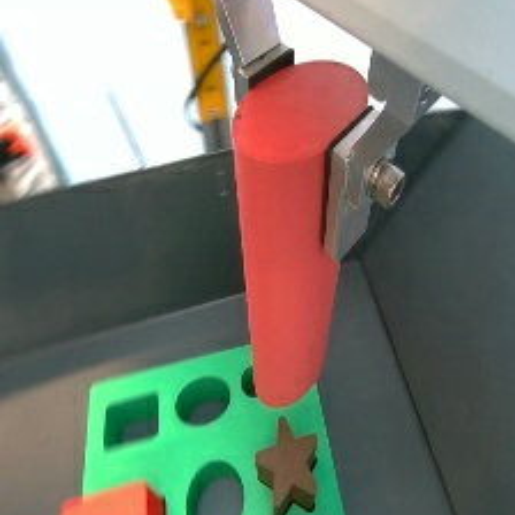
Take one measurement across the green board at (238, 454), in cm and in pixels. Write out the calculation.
True size ≈ 23.2 cm
Edges: (86, 454), (329, 454)
Size in the image = 329 - 86 = 243 px
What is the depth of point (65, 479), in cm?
37.2
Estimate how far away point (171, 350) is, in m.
0.440
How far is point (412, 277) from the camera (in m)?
0.441
